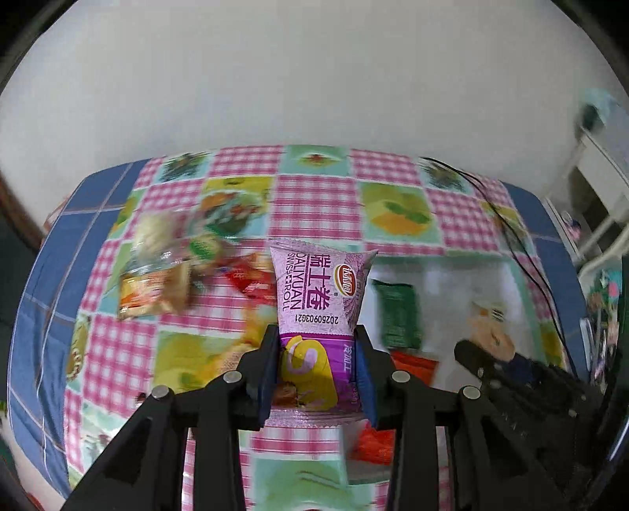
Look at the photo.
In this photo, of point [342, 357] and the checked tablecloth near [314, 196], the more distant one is the checked tablecloth near [314, 196].
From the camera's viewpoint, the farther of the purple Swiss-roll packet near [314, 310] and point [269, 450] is point [269, 450].
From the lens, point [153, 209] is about 32.2 centimeters away.
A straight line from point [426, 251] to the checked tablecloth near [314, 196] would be 17.5 centimeters long.
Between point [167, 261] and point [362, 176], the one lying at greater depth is point [362, 176].
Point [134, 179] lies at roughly 36.6 centimeters from the camera.
